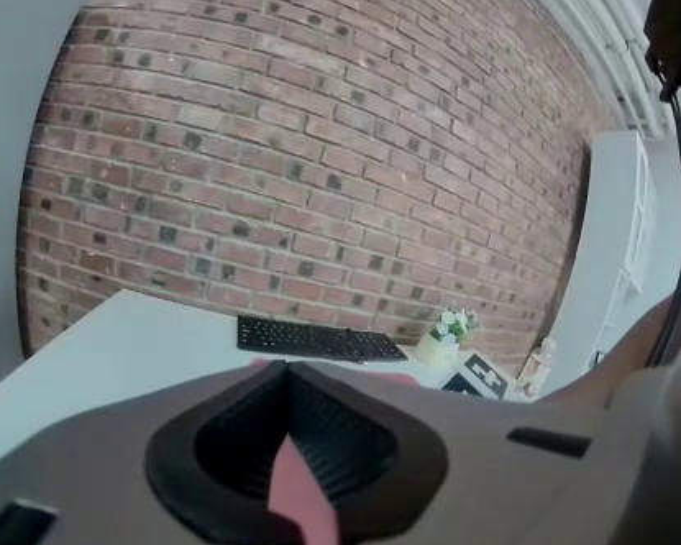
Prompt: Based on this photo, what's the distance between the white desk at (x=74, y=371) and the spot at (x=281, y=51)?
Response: 77.9 cm.

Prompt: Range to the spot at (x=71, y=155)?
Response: 33.3 cm.

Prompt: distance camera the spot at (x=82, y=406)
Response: 19.1 cm.

